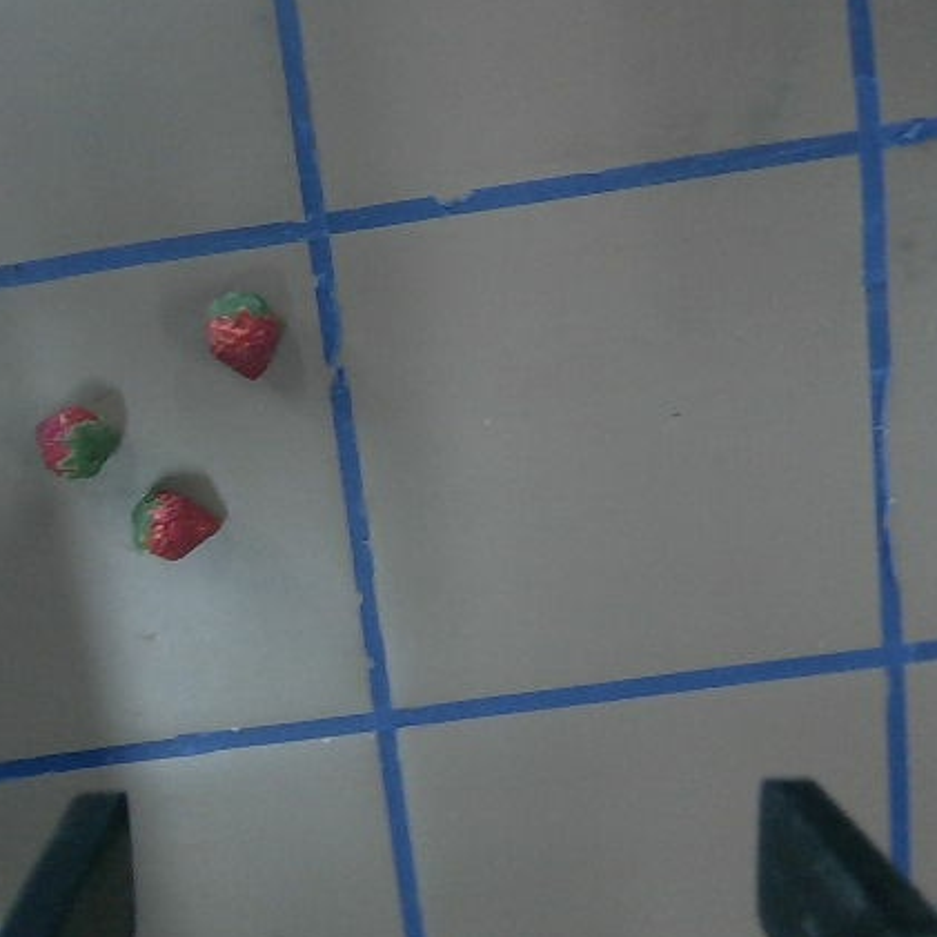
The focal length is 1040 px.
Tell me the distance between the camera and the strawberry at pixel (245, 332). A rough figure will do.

0.44 m

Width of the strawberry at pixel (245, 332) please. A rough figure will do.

0.03 m

